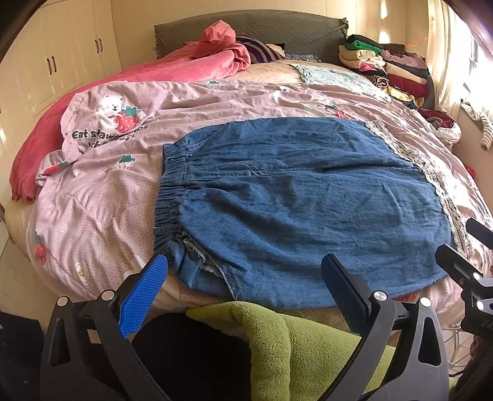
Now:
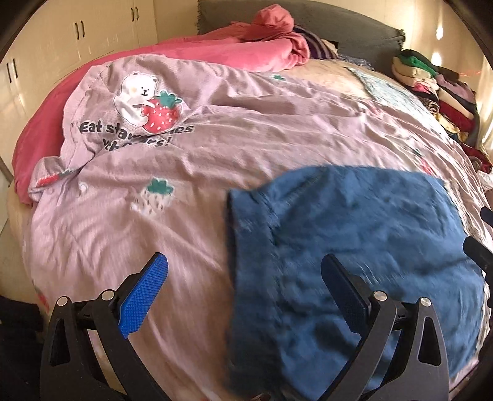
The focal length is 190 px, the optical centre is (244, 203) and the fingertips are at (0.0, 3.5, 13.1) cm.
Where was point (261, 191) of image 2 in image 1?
[180, 141]
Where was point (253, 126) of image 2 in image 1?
[186, 115]
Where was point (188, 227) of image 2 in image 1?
[141, 171]
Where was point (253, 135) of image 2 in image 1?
[186, 121]
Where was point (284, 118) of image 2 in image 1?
[209, 106]
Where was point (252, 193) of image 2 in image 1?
[175, 143]
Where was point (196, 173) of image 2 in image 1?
[148, 147]
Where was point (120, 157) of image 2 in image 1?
[101, 150]
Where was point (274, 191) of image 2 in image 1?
[188, 139]
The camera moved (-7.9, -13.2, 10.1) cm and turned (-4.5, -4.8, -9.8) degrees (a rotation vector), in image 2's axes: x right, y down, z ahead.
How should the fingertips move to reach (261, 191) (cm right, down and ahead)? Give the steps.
Match in image 1: (180, 141)
Lens distortion: too large to triangulate
Depth by eye ≈ 19.6 cm
Right of the camera = (x - centre x) · depth / focal length = (261 - 244) · 19.6 / 190 = 1.8 cm
Down from the camera = (y - centre y) · depth / focal length = (191 - 203) · 19.6 / 190 = -1.2 cm
Offset = (right, down, depth) - fingertips = (1.8, -1.2, 19.6) - (0.0, 3.5, 13.1) = (1.8, -4.7, 6.5) cm
Between the fingers? no
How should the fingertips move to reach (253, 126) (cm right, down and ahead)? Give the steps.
Match in image 1: (186, 115)
Lens distortion: too large to triangulate
Depth by eye ≈ 29.4 cm
Right of the camera ≈ 1.4 cm
Down from the camera ≈ -12.7 cm
Offset = (right, down, depth) - fingertips = (1.4, -12.7, 29.4) - (0.0, 3.5, 13.1) = (1.4, -16.2, 16.3) cm
Between the fingers? no
